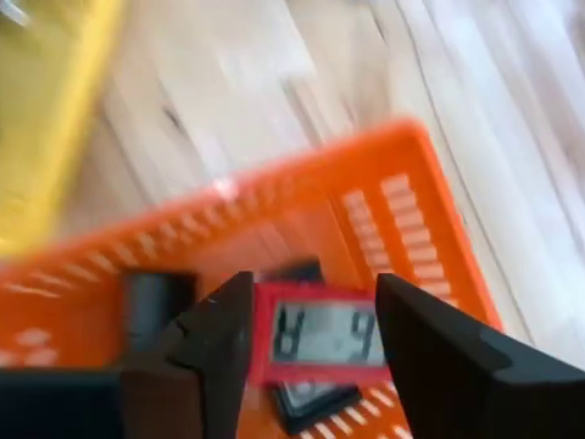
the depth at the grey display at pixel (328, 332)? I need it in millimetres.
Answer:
146 millimetres
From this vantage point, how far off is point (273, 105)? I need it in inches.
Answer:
7.1 inches
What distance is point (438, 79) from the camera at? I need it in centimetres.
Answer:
21.7 centimetres
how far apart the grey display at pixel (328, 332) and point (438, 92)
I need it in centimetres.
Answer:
14.5 centimetres
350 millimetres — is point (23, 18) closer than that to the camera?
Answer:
Yes
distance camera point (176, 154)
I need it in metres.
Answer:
0.163 metres
